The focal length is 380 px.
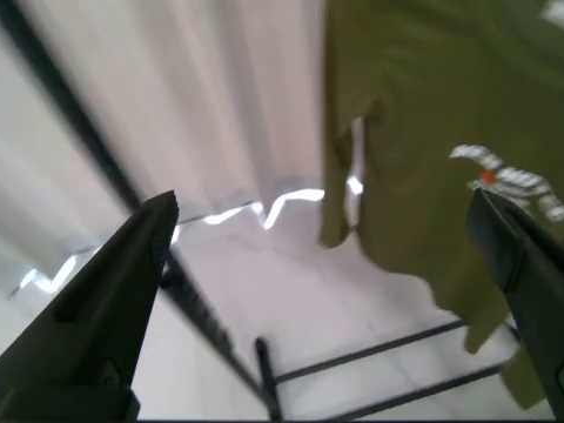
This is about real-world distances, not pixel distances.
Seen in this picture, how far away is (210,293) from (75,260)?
20.48 inches

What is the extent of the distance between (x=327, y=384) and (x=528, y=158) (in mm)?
831

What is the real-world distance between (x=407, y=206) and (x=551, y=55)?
0.263 m

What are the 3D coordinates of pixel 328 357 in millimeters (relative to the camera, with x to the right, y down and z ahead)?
(131, 414, 1074)

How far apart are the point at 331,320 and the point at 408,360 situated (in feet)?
0.805

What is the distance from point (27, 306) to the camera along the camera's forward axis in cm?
131.7

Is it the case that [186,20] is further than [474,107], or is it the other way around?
[186,20]

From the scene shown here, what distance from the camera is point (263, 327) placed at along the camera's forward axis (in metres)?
1.163

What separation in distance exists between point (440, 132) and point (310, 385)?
2.654ft

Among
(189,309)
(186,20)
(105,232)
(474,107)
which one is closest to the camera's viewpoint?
(474,107)

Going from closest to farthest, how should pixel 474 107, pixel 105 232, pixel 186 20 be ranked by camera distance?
pixel 474 107 → pixel 186 20 → pixel 105 232

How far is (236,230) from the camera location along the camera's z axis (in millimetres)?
1397

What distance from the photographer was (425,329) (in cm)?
107.5

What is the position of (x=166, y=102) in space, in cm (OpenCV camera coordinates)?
(-31.0, -29.2, 103.4)

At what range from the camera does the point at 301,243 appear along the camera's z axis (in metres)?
1.326

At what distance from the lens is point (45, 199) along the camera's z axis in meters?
1.144

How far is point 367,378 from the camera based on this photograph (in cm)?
98.7

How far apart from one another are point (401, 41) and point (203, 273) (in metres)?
1.071

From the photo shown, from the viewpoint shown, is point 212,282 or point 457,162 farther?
point 212,282

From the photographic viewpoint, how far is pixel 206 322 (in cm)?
55.3

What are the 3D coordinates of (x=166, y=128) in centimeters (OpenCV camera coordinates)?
(-32.8, -23.5, 109.5)

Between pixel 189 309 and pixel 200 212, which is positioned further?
pixel 200 212

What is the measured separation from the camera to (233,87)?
3.393 feet
